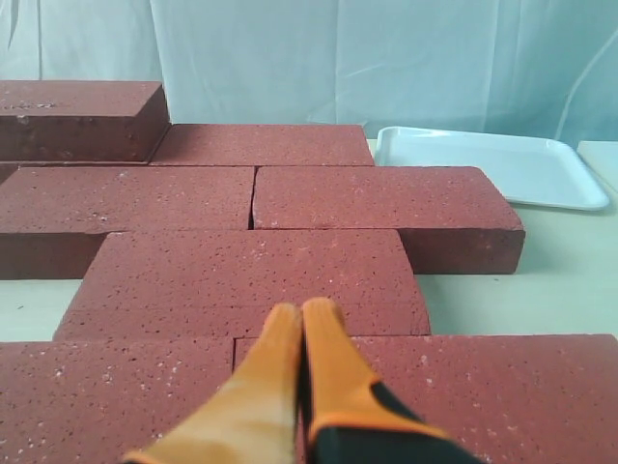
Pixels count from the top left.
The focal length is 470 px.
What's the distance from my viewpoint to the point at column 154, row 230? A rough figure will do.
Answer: Depth: 39 cm.
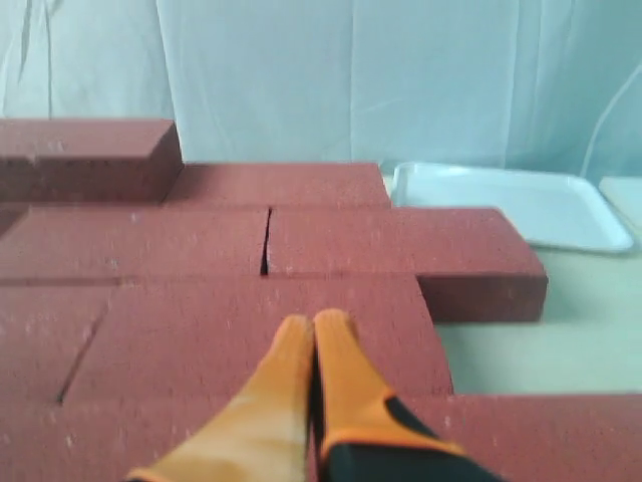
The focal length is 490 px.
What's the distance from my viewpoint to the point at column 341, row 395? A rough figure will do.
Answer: Depth: 8 cm.
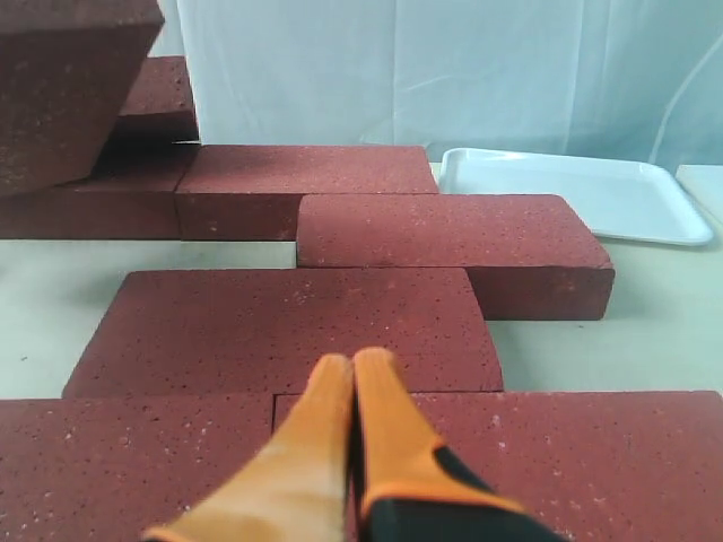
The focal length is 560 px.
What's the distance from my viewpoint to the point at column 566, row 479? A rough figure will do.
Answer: Depth: 25 cm.
